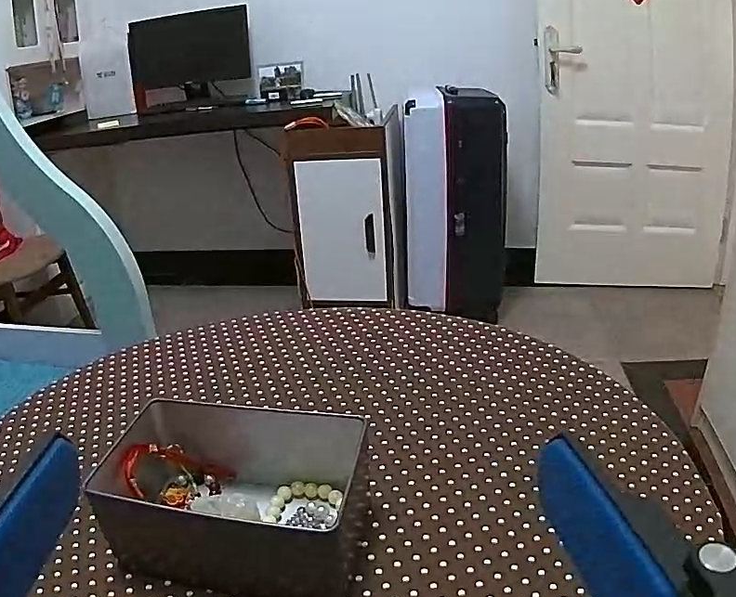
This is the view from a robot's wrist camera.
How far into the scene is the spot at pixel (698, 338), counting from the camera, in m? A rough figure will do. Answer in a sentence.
From the viewpoint of this photo, the spot at pixel (698, 338) is 1.87 m away.

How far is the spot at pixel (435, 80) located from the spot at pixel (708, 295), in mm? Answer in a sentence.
distance from the spot at pixel (435, 80) to the spot at pixel (708, 295) is roughly 1461 mm

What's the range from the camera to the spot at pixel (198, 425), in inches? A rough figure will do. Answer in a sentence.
The camera is separated from the spot at pixel (198, 425) by 14 in.

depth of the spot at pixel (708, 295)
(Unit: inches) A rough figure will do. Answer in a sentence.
The camera sees the spot at pixel (708, 295) at a depth of 85 in.

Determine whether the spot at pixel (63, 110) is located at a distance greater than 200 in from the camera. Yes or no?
no

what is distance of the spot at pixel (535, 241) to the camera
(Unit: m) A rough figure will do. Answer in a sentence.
Measured from the camera, the spot at pixel (535, 241) is 2.31 m away.

